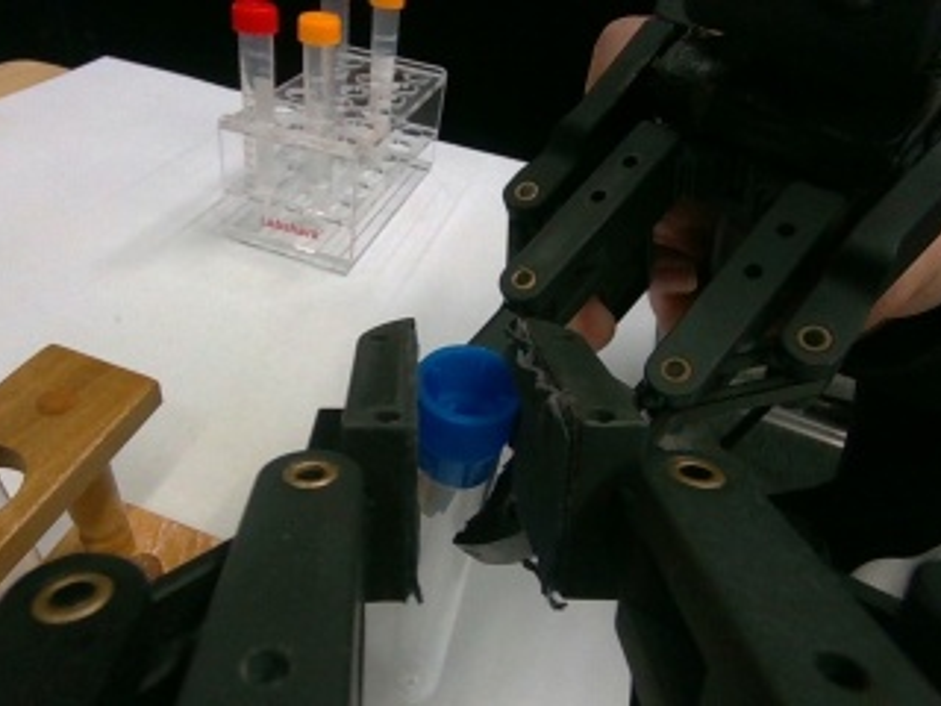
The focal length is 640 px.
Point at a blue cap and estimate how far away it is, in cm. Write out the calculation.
Location: (469, 395)
Edge pixels: (467, 345), (467, 486)
Apparent span = 486 - 345 = 141 px
Physical span ≈ 2.1 cm
Depth = focal length * physical span / apparent span = 640 * 2.1 / 141 = 9.5 cm
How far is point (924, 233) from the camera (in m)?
0.111
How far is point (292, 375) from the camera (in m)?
0.300
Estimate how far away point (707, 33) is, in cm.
13.8
